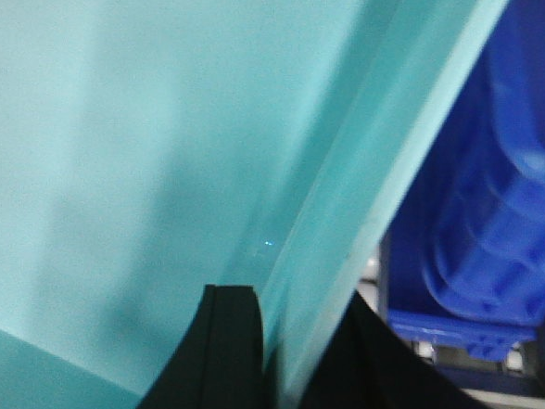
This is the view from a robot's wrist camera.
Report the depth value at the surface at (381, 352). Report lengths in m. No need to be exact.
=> 0.08 m
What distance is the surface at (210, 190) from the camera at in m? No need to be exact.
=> 0.20 m
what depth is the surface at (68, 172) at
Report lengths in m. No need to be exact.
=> 0.20 m
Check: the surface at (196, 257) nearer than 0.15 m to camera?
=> Nope
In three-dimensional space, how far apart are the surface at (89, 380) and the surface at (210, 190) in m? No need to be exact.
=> 0.11 m
